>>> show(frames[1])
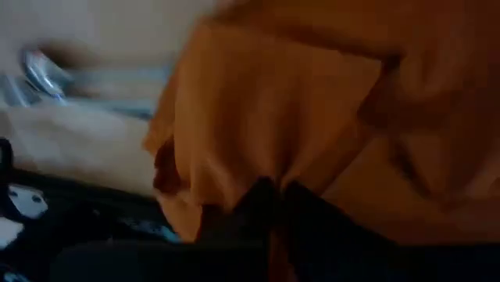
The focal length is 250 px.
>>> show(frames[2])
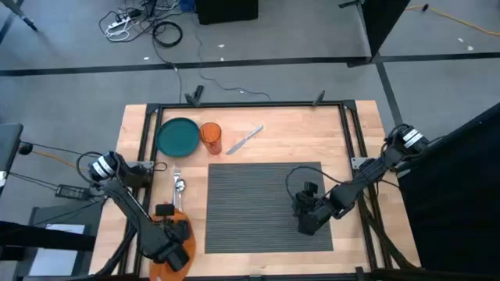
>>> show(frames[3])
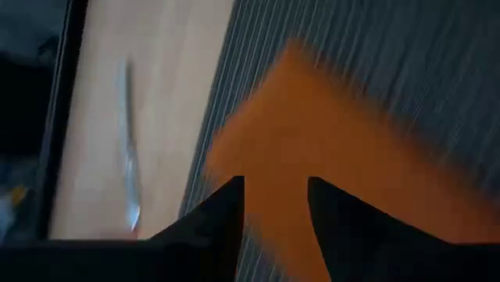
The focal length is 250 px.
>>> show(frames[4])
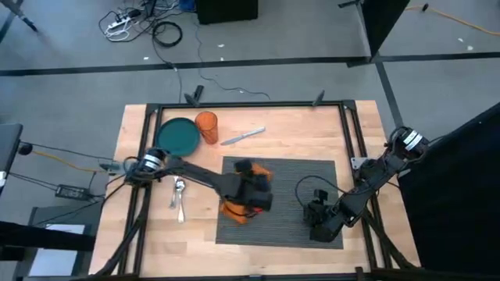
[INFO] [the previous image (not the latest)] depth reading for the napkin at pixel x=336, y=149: 17.9 cm
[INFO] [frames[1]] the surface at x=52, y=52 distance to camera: 18.6 cm
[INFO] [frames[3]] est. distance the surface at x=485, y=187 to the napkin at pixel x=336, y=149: 8.3 cm
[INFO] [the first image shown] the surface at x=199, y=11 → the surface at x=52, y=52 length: 12.5 cm
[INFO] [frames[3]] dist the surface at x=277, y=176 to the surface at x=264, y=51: 10.5 cm
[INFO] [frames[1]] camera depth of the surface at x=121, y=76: 18.2 cm
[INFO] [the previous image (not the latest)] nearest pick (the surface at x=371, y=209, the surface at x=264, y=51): the surface at x=371, y=209
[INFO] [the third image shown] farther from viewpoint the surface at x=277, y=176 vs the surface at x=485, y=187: the surface at x=277, y=176
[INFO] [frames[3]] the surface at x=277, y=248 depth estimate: 19.7 cm
